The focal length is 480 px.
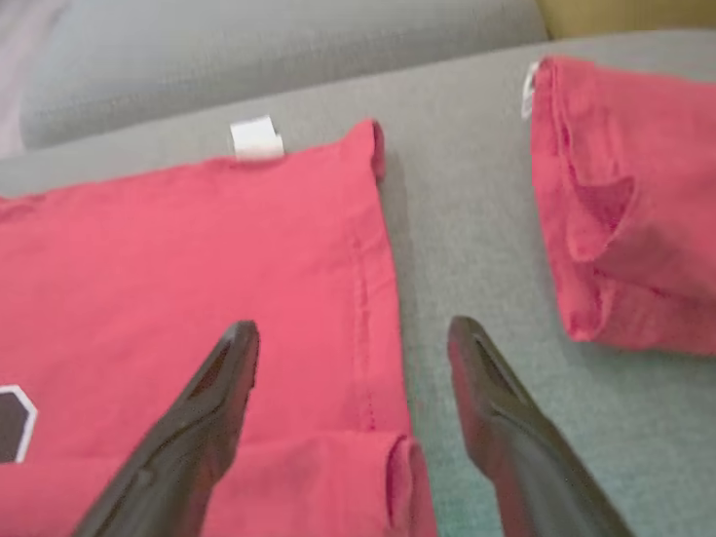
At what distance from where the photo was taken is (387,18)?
454 mm

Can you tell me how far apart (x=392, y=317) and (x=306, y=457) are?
58 millimetres

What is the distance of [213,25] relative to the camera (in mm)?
470

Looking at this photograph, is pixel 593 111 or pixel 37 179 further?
pixel 37 179

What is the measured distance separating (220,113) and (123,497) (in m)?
0.303

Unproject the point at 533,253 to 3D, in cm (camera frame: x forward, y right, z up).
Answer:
(20.0, 7.2, 0.6)

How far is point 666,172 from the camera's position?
6.42 inches

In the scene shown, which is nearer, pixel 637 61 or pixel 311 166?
pixel 311 166

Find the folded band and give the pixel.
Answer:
(346,490)

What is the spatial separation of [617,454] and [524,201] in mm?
115

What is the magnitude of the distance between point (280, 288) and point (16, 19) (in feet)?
6.933

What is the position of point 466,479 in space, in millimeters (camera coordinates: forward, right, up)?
(146, 34, -66)

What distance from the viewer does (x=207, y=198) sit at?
0.805ft

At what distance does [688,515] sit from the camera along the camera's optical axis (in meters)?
0.134

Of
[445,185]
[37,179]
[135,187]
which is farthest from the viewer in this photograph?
[37,179]

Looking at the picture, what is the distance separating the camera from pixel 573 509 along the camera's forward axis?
0.208ft

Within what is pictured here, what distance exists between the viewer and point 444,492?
0.474ft

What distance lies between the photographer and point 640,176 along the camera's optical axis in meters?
0.140
